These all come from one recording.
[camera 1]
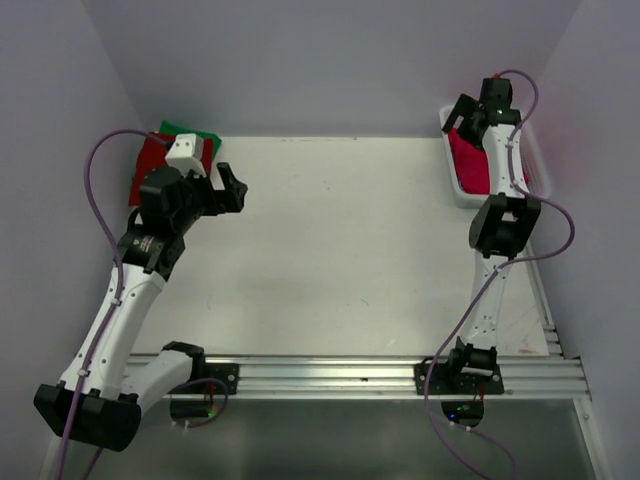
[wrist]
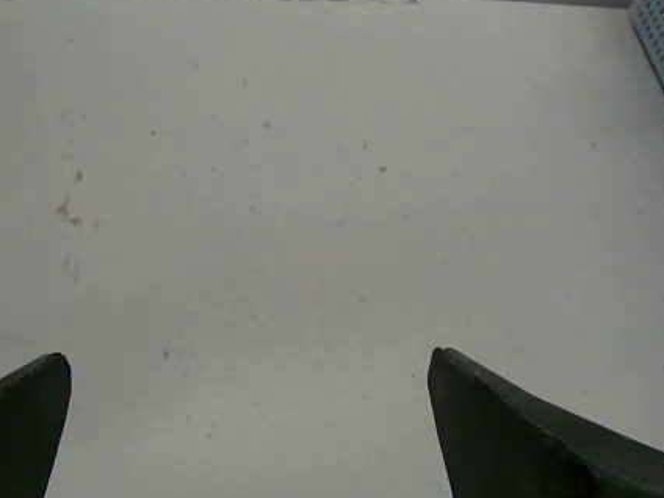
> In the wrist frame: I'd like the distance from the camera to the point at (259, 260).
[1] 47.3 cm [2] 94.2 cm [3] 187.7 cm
1
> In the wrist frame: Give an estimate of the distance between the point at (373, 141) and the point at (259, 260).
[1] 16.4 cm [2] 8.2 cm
1
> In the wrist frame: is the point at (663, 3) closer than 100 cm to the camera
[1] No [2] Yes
2
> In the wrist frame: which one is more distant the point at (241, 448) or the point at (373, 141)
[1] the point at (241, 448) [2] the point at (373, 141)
2
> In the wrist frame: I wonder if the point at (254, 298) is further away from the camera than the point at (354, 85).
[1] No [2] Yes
1
